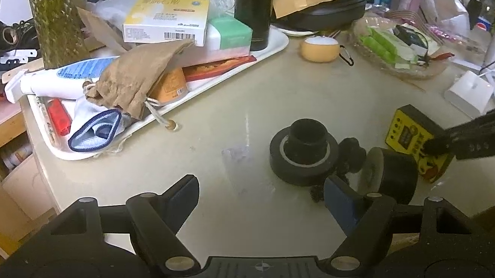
With the gripper camera view in mind, would the orange round case at <320, 48> be wider than 0.03 metres? (yes/no)
yes

In camera-relative terms, what left/right, up/down and forward/back movement carries the white tray at <279, 43> to the position of the orange round case at <320, 48>? I need it in meters. Round it.
right 0.07, down 0.02 and back 0.04

